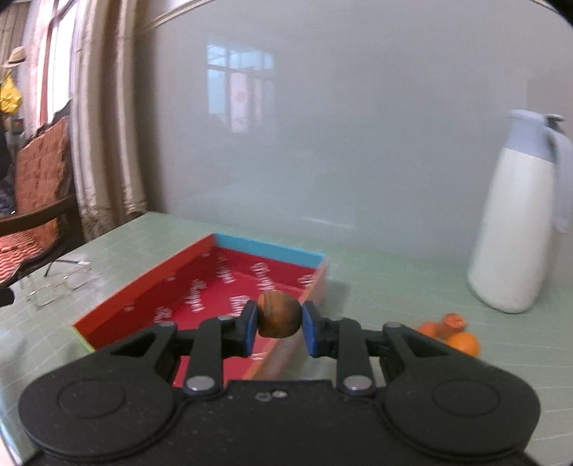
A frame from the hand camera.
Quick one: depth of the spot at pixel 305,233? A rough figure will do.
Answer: Along the camera's viewing axis, the spot at pixel 305,233 is 0.51 m out.
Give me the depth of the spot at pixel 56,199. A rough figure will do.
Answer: The range from the camera to the spot at pixel 56,199 is 0.63 m.
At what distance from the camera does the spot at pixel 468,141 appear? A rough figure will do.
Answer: The spot at pixel 468,141 lies at roughly 0.32 m from the camera.
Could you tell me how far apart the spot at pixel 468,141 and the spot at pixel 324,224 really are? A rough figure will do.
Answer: The 3D distance between the spot at pixel 468,141 and the spot at pixel 324,224 comes to 0.30 m.
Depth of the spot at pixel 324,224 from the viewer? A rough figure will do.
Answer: The spot at pixel 324,224 lies at roughly 0.48 m from the camera.
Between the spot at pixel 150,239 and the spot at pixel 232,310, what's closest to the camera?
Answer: Between the spot at pixel 150,239 and the spot at pixel 232,310, the one that comes first in depth is the spot at pixel 232,310.
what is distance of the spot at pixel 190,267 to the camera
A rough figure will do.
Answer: The image puts the spot at pixel 190,267 at a depth of 0.33 m.
